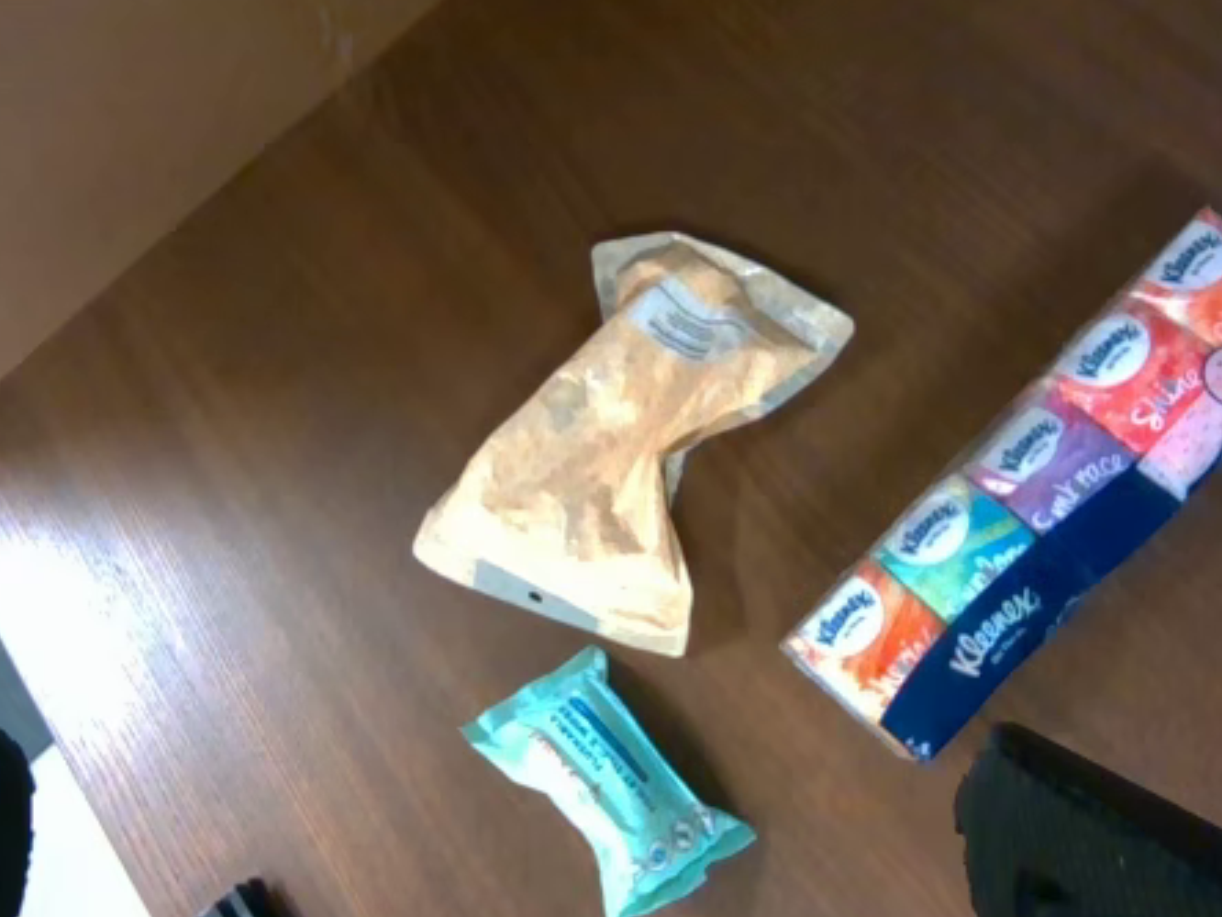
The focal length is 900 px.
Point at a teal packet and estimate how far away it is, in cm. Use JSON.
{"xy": [557, 736], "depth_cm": 40.8}
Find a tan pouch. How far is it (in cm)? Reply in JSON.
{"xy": [549, 532], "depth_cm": 44.7}
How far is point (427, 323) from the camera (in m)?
0.518
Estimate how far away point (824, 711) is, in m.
0.422
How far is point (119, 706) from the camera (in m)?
0.504
